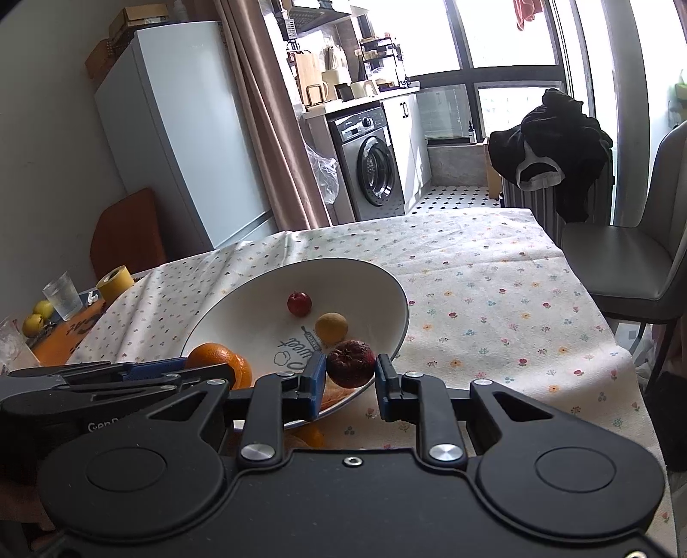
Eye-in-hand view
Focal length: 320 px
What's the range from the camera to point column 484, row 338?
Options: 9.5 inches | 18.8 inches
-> 9.5 inches
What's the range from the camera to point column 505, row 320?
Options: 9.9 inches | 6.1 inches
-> 9.9 inches
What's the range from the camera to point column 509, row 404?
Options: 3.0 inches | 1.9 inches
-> 3.0 inches
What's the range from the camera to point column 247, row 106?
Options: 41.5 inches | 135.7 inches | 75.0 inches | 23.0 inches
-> 41.5 inches
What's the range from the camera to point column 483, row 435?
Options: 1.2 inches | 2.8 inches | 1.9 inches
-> 2.8 inches
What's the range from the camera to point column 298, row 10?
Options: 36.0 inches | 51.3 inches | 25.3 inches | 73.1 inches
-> 51.3 inches
